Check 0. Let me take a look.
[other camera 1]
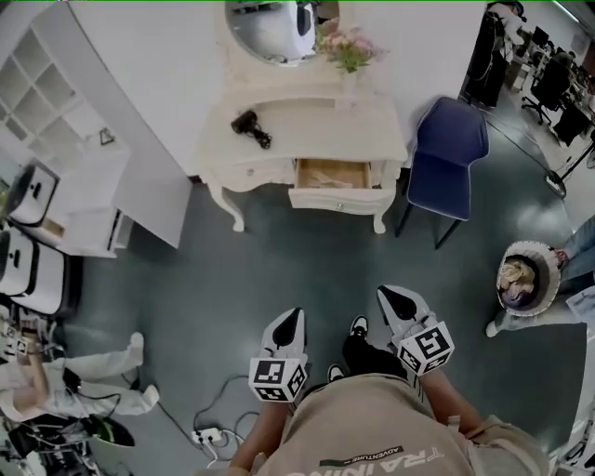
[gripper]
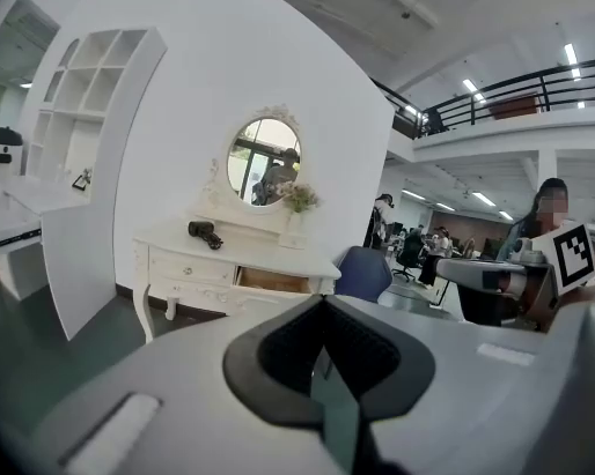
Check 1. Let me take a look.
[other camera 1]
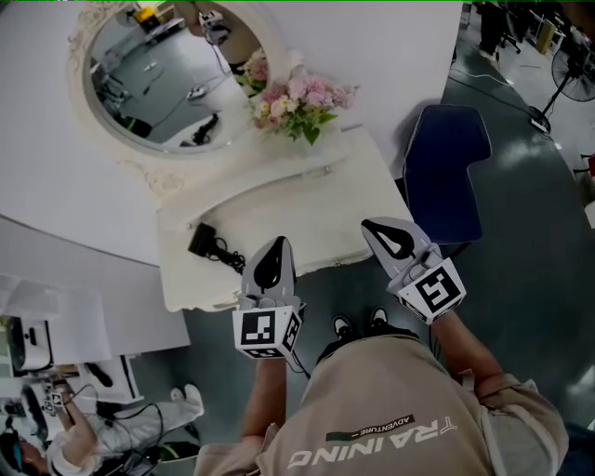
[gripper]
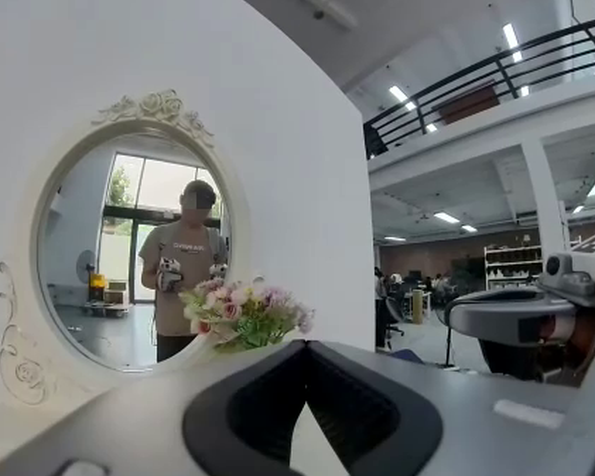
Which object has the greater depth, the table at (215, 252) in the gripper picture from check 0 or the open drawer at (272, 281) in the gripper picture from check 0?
The open drawer
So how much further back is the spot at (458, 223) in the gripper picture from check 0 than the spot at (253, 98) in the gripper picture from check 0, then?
Approximately 3609 mm
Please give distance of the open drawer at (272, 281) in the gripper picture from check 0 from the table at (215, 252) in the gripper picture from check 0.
Approximately 296 mm
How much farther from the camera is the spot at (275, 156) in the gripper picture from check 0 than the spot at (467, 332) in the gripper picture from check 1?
881 mm
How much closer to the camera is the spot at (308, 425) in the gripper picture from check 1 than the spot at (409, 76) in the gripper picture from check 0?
2330 mm
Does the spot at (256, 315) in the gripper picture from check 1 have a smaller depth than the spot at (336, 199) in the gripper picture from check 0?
Yes
